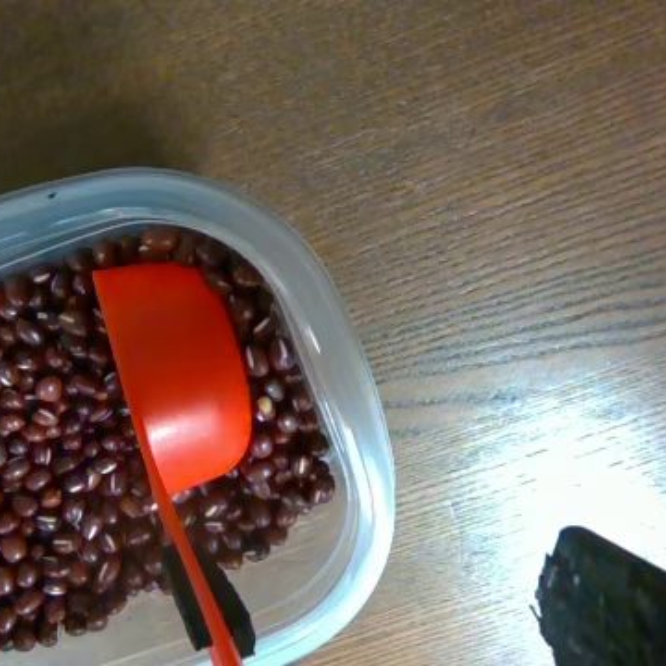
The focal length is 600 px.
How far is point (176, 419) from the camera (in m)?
0.141
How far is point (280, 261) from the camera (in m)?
0.119
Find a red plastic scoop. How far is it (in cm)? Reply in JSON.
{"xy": [178, 357], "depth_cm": 14.1}
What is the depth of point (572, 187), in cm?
18.6
